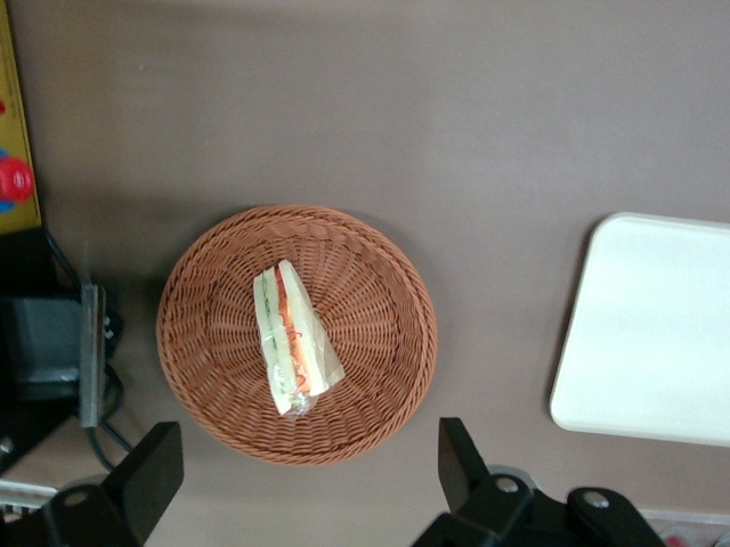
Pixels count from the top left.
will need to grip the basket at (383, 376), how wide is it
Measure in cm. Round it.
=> 29 centimeters
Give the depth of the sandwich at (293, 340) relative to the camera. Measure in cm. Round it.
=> 42 centimeters
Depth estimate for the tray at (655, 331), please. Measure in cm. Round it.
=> 52 centimeters
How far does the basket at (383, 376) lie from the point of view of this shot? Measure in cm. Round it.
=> 52 centimeters
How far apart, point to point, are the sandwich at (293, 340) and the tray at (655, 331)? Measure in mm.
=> 422 millimeters
